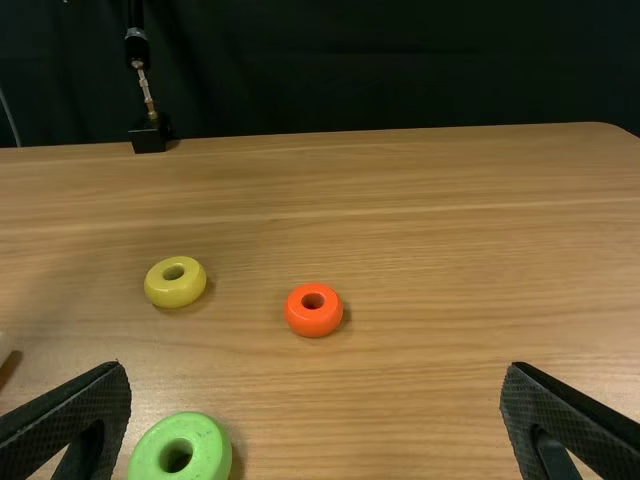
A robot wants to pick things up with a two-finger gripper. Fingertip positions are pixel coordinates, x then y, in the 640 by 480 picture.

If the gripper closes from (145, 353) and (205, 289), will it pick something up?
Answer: No

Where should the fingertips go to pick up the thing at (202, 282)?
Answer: [[135, 302], [218, 274]]

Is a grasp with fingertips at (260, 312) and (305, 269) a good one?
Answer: No

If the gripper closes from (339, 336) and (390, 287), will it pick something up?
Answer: No

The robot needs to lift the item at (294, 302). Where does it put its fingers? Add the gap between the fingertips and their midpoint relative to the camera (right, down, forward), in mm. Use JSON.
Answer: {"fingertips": [[271, 319], [357, 315]], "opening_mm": 65, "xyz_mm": [1, 57, 294]}

